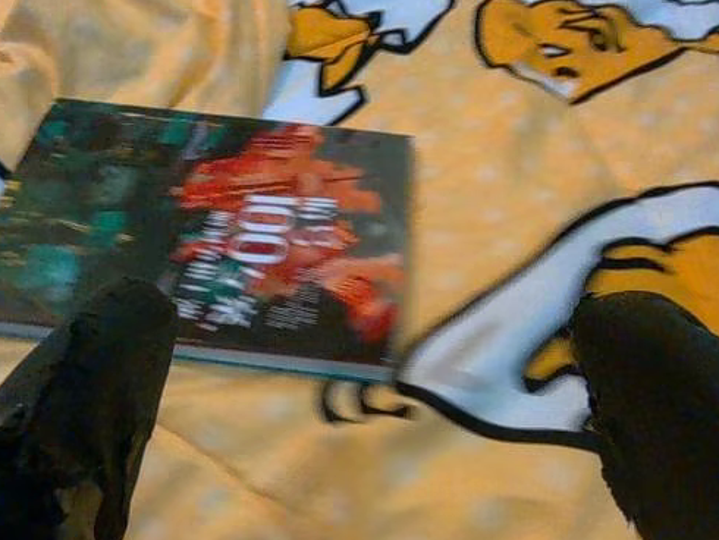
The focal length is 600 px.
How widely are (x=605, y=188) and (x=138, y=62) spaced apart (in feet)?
0.847

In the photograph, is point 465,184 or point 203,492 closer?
point 203,492

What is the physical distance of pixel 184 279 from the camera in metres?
0.251

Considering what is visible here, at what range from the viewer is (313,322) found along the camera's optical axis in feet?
0.777

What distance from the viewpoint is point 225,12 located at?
1.155 feet

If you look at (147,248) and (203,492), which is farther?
(147,248)

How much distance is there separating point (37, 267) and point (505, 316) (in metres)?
0.200

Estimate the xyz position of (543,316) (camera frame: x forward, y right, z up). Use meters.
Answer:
(0.236, 0.072, -0.018)

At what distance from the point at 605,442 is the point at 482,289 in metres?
0.152

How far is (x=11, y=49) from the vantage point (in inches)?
12.45

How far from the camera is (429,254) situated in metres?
0.261

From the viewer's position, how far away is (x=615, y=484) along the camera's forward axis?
0.093 metres

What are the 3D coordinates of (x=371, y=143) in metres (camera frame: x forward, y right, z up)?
(0.309, 0.006, 0.066)

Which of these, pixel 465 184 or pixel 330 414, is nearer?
pixel 330 414

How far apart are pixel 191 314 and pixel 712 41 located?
0.361m

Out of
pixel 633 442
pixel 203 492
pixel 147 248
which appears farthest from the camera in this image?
pixel 147 248

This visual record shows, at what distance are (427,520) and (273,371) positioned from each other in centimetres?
7.9

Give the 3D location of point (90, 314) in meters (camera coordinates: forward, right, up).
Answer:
(0.084, -0.039, -0.007)

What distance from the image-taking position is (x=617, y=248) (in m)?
0.257

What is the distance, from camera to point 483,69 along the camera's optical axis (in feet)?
1.180

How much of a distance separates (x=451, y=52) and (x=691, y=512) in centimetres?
34.0

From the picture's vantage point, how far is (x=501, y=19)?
1.290ft

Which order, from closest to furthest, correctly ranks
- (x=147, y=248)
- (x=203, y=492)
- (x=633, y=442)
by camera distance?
(x=633, y=442) → (x=203, y=492) → (x=147, y=248)
